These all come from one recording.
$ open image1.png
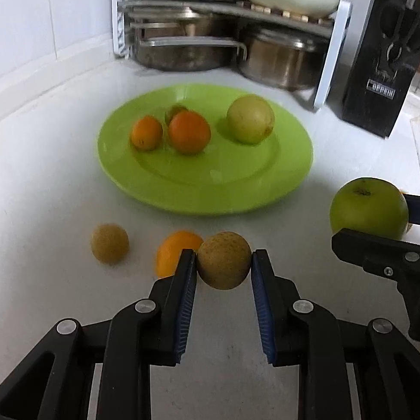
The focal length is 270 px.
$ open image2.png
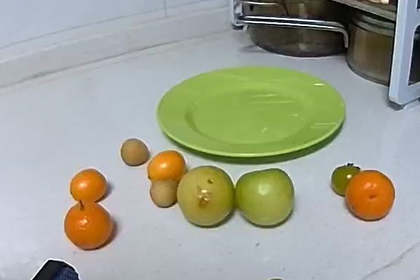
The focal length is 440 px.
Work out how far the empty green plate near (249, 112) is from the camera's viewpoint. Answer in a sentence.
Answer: The camera is separated from the empty green plate near (249, 112) by 54 cm.
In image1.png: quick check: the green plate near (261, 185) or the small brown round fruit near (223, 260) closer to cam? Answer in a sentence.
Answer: The nearer to the camera, of the green plate near (261, 185) and the small brown round fruit near (223, 260), is the small brown round fruit.
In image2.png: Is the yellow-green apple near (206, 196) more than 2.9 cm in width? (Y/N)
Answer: Y
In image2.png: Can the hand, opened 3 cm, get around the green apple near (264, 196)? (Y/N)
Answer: N
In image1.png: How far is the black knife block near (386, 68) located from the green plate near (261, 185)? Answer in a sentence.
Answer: The distance from the black knife block near (386, 68) to the green plate near (261, 185) is 26 cm.
